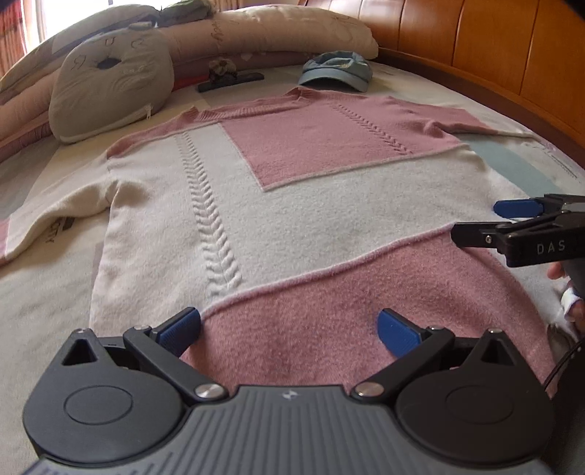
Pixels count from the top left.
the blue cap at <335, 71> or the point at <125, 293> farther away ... the blue cap at <335, 71>
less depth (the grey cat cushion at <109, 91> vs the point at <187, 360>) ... the point at <187, 360>
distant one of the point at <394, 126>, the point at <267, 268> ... the point at <394, 126>
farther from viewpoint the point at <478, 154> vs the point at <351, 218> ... the point at <478, 154>
